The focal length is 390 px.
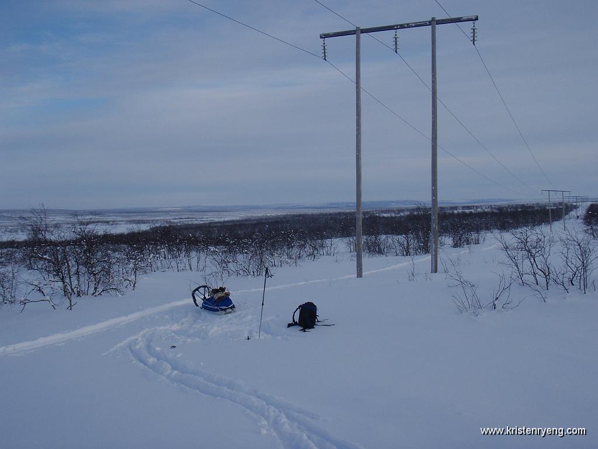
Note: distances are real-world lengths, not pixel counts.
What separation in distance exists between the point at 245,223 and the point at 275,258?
36.4m

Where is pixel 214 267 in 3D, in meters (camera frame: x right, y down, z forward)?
(-4.32, 2.20, 20.23)

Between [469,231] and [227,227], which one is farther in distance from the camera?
[227,227]

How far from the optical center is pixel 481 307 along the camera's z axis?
7.20 metres

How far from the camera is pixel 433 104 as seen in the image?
43.0 feet

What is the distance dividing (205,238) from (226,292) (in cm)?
2152

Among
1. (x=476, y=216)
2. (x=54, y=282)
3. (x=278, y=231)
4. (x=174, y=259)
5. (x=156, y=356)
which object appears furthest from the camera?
(x=476, y=216)

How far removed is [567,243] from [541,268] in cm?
93

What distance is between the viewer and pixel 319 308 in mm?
8656

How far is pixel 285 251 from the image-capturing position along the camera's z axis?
82.8 ft

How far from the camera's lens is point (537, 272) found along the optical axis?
348 inches

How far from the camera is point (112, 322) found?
352 inches

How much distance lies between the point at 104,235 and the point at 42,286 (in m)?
7.07

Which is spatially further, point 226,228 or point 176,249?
point 226,228

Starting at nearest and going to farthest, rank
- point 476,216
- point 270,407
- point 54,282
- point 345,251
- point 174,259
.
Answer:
point 270,407
point 54,282
point 174,259
point 345,251
point 476,216

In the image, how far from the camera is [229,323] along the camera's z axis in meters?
8.22

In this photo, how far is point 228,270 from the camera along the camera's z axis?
1706 cm

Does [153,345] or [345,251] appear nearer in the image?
[153,345]

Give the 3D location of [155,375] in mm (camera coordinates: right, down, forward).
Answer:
(-2044, 2144, 5629)

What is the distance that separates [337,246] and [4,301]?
21.9 meters

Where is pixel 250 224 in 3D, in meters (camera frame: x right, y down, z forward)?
(-6.54, 0.04, 53.62)

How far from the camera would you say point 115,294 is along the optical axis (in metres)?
12.5

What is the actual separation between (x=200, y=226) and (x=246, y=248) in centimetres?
3060
